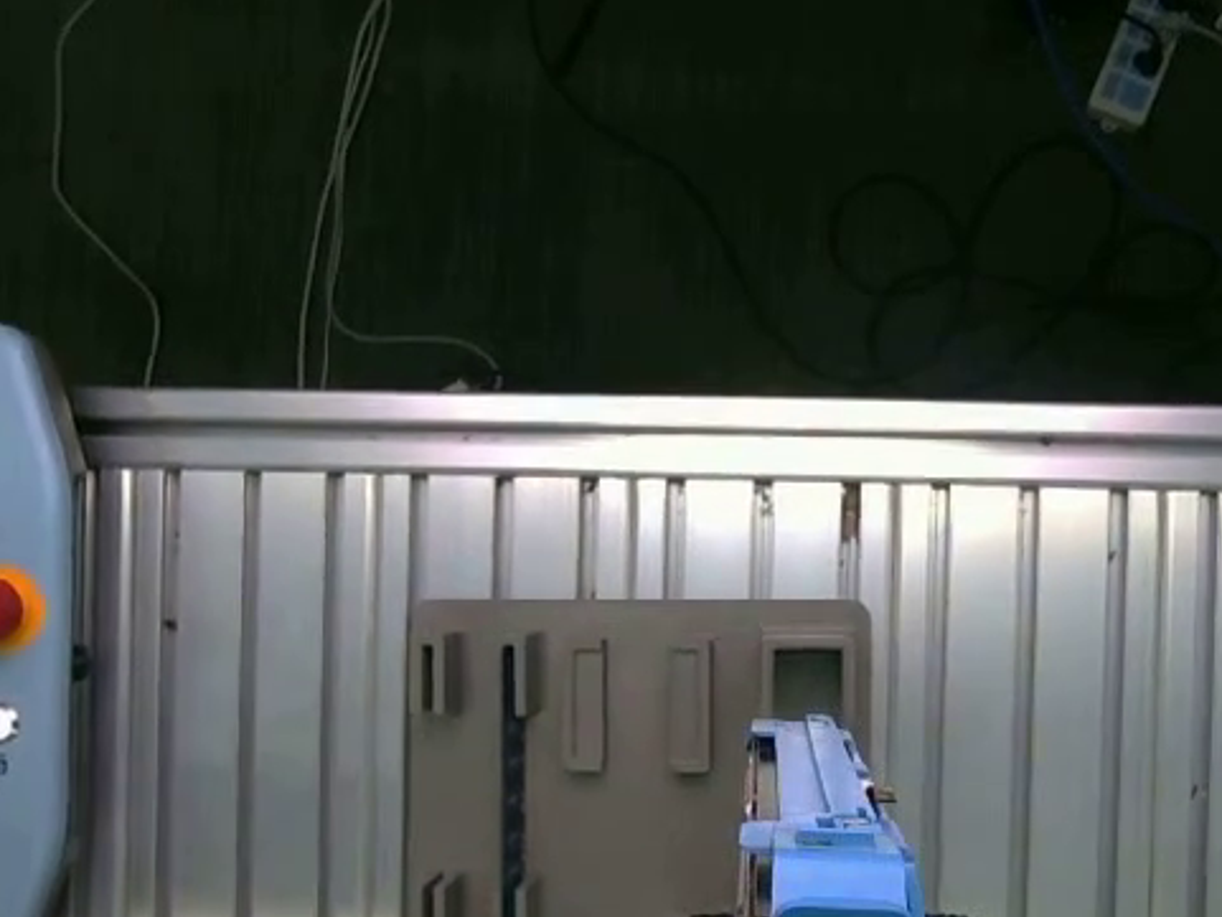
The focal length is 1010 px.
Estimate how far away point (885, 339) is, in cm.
129.0
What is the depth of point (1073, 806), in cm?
45.2
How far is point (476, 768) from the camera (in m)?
0.456
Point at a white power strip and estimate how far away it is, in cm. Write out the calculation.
Pixel: (1121, 100)
Opposite edges: (1119, 24), (1175, 46)
Size in the image = √((1175 − 1119)² + (46 − 24)²) = 60 px
True size ≈ 7.6 cm
Depth = focal length × true size / size in the image = 1010 × 7.6 / 60 = 127.9 cm
